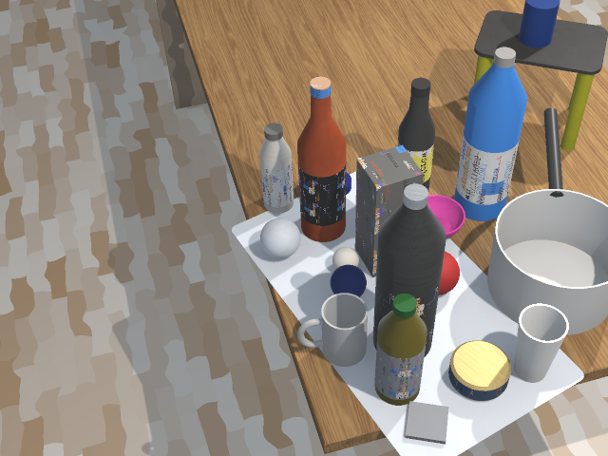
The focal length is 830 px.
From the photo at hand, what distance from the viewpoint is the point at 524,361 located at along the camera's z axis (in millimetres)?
1163

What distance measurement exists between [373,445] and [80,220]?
110.3cm

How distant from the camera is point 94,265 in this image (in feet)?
7.612

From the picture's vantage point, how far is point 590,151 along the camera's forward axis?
1.529 meters

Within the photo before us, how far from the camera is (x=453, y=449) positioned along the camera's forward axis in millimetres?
1129

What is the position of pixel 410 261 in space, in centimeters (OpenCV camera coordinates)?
(13.6, 4.3, 105.7)

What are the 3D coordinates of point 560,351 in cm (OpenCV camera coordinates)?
(37.9, 18.3, 123.1)

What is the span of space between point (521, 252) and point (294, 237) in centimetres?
37.0

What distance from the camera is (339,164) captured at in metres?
1.282

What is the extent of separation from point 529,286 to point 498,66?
32.5cm

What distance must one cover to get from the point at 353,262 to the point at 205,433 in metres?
0.822

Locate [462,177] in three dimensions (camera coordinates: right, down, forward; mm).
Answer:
(262, -84, 1379)

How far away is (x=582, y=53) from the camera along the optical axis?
1.433 m

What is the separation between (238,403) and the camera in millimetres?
2004

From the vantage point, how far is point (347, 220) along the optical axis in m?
1.427

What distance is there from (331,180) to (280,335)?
919mm

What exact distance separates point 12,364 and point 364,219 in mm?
1215

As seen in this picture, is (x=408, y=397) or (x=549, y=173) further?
(x=549, y=173)

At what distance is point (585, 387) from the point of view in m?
2.006
